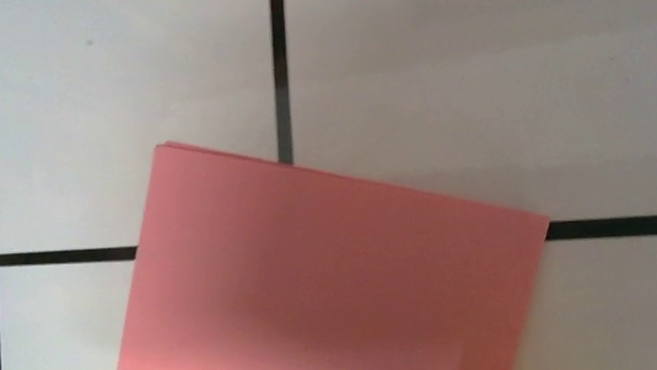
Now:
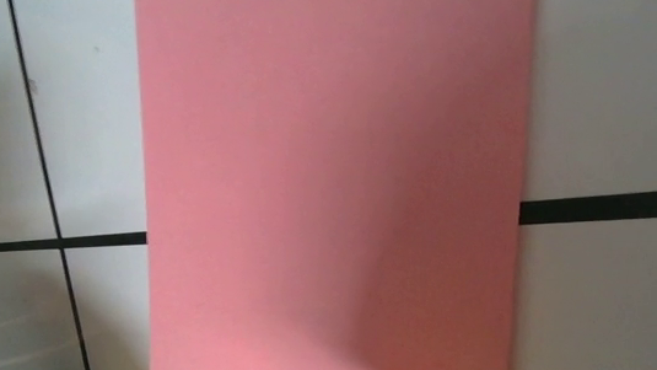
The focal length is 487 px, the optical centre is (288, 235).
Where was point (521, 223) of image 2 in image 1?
out of view
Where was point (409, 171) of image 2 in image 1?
out of view
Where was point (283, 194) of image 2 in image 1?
out of view
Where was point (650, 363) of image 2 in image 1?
out of view
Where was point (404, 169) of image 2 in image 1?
out of view
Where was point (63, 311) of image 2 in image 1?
out of view
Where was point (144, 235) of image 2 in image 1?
out of view
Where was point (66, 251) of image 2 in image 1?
out of view
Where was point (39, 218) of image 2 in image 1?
out of view
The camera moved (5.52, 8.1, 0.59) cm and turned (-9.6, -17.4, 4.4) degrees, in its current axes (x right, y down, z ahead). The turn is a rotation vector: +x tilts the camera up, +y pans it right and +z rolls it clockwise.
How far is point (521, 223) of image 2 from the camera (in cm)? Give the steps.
In image 1: out of view, so can't triangulate
Depth ≈ 8.3 cm
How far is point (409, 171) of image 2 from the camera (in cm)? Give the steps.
In image 1: out of view, so can't triangulate
Depth ≈ 9.3 cm
